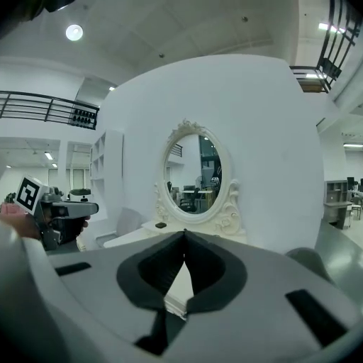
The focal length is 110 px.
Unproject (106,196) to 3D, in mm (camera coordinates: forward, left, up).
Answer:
(1196, 942, -194)

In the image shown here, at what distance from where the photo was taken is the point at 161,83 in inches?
36.27

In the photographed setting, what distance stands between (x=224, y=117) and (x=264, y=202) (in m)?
0.56

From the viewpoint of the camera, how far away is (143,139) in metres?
1.05

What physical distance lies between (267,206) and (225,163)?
33.5 centimetres

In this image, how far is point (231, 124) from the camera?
565 millimetres

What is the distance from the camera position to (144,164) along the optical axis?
1.04m

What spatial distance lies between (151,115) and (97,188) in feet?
5.13

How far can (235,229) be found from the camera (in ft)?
1.79

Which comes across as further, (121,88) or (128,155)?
(121,88)

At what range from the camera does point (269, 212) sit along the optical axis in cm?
46.9

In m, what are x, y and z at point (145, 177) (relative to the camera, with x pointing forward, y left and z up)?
(1.033, 0.362, 0.038)

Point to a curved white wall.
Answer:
(270, 141)

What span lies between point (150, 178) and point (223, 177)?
653 millimetres

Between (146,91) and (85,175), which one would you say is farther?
(85,175)

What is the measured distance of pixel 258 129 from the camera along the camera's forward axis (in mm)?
485

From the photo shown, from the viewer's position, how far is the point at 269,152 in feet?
1.52

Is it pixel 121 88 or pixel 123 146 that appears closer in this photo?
pixel 123 146
